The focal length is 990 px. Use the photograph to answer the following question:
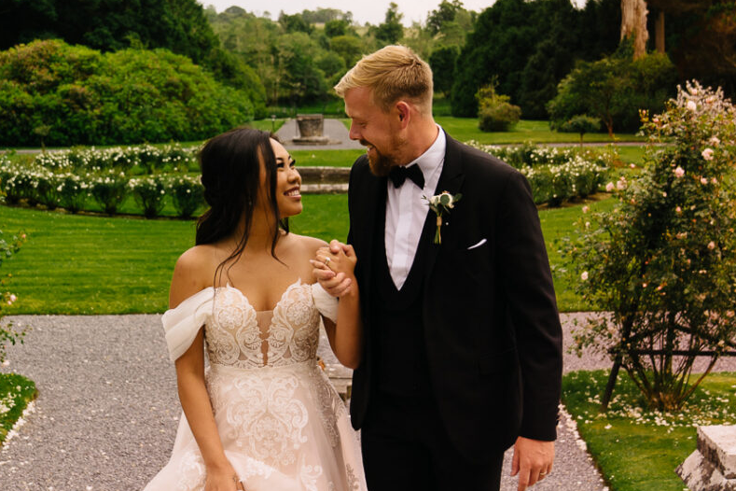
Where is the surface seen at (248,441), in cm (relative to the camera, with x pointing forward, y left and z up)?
(285, 35, -55)

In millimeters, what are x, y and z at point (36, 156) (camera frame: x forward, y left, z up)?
(19457, 6702, 1805)

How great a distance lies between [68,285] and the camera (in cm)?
1109

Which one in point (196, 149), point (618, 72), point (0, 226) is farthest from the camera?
point (618, 72)

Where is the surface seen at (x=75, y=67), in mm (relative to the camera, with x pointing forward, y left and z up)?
(25218, 7714, 4673)

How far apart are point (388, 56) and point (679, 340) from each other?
585 cm

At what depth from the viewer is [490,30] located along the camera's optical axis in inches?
1479

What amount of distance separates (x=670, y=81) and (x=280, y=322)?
25661 mm

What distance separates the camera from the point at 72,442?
20.9 ft

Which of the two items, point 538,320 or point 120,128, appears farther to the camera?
point 120,128

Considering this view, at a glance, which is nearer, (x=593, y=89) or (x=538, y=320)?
(x=538, y=320)

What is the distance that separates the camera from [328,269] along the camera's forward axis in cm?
264

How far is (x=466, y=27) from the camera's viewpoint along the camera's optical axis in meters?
64.8

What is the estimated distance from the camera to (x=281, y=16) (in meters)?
77.5

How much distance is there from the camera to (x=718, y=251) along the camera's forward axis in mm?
6574

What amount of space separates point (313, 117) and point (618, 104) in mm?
8603

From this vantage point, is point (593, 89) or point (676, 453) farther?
point (593, 89)

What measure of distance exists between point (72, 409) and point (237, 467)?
4.59 m

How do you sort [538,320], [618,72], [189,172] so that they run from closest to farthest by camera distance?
[538,320] → [189,172] → [618,72]

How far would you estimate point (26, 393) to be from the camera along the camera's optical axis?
7305 mm

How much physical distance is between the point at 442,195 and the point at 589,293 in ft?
15.2

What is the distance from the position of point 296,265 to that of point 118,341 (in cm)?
646

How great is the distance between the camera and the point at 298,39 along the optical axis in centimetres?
5630
